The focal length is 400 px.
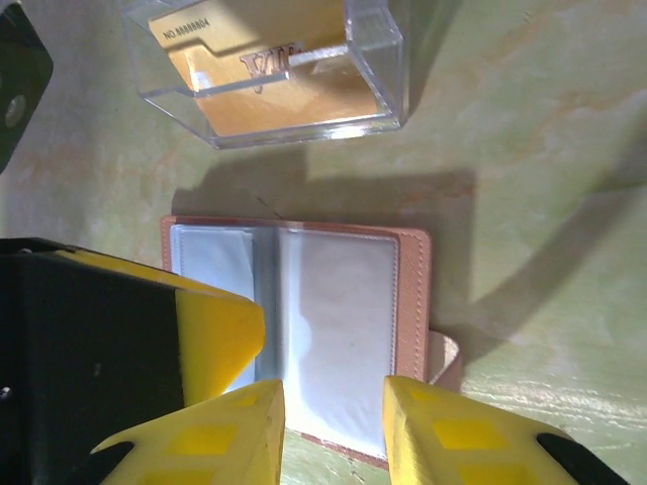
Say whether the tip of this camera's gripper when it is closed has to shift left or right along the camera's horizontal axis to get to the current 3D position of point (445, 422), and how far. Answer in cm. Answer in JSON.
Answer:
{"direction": "right", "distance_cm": 2.0}

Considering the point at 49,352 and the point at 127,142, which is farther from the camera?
the point at 127,142

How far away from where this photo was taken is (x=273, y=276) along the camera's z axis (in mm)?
187

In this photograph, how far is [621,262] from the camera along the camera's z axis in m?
0.126

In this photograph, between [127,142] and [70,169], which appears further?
[70,169]

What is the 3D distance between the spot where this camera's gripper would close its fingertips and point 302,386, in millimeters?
95

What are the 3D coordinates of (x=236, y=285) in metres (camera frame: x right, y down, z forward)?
(-0.044, 0.021, 0.193)

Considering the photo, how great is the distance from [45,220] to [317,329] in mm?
263

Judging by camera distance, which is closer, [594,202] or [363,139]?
[594,202]

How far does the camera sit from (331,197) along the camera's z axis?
0.177m

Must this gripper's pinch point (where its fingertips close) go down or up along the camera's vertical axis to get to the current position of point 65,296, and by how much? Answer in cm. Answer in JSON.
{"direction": "up", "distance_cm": 2.4}

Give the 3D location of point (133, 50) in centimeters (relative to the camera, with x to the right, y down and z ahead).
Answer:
(-8.2, -8.2, 16.6)

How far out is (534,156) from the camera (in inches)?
5.32

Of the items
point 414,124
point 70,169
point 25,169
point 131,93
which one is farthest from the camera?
point 25,169

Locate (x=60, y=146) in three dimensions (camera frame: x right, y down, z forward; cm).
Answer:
(-19.6, -7.2, 28.7)

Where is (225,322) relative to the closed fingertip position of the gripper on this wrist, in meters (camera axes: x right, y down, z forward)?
(-0.030, -0.014, 0.018)

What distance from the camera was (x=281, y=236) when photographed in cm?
18.0

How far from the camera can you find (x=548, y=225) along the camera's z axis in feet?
0.444

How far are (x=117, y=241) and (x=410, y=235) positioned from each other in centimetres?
20.5

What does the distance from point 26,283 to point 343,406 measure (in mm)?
129

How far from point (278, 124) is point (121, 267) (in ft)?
0.306

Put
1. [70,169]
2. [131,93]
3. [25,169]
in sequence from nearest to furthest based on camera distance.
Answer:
[131,93] → [70,169] → [25,169]

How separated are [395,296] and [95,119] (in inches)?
9.24

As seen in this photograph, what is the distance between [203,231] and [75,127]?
0.510ft

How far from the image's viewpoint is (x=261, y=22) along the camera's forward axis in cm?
14.1

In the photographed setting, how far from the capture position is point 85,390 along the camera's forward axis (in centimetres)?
9.1

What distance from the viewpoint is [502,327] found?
0.481 ft
